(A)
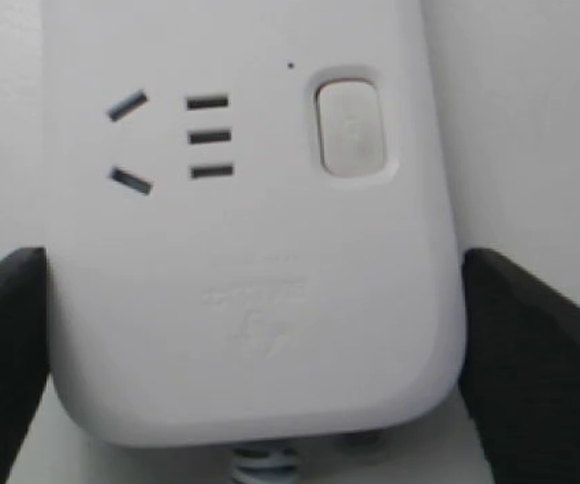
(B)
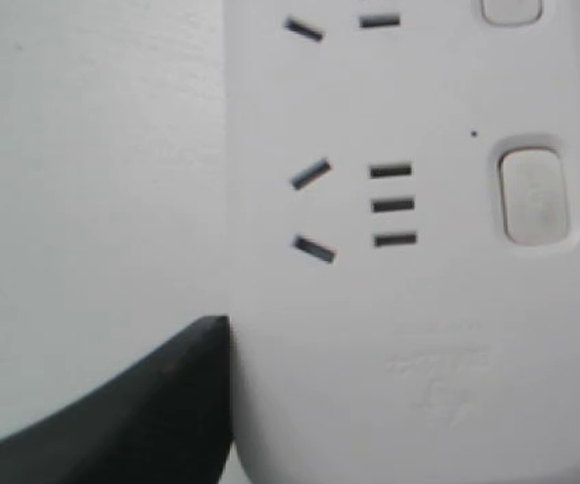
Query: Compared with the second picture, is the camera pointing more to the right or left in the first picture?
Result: right
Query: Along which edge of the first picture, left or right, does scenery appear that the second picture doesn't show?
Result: right
